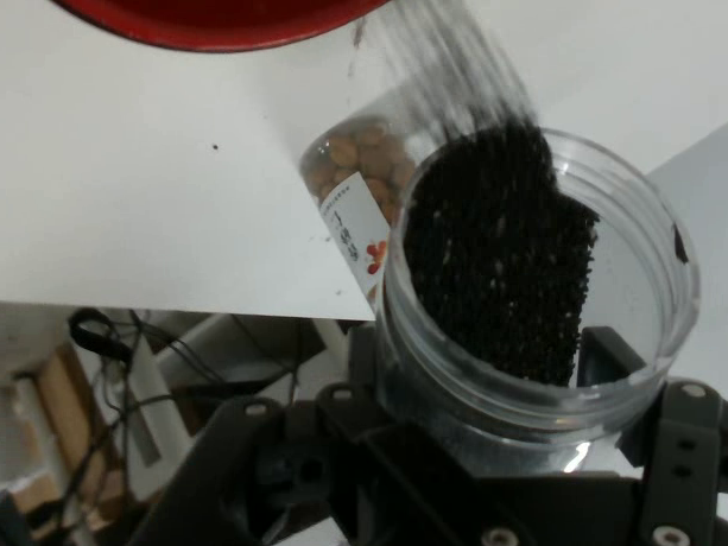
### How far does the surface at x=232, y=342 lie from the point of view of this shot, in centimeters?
153.7 centimeters.

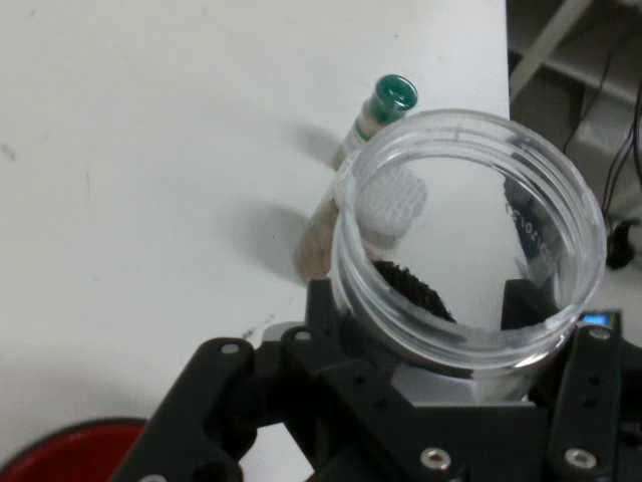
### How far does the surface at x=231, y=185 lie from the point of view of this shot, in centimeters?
52.0 centimeters.

